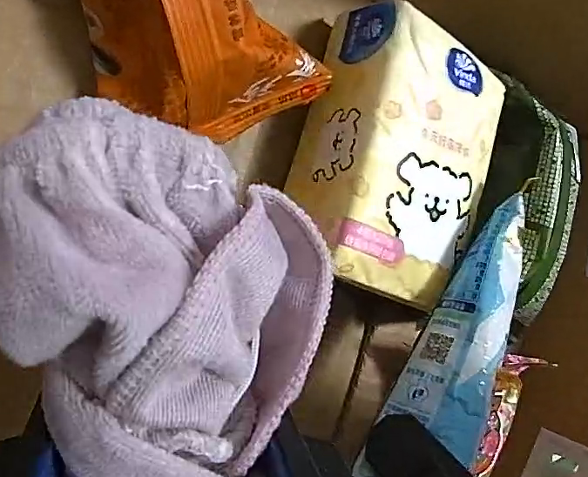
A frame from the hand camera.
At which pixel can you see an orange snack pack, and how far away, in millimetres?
(180, 11), 120mm
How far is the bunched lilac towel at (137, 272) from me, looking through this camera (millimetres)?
81mm
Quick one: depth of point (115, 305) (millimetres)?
78mm
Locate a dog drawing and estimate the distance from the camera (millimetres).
(435, 202), 170mm
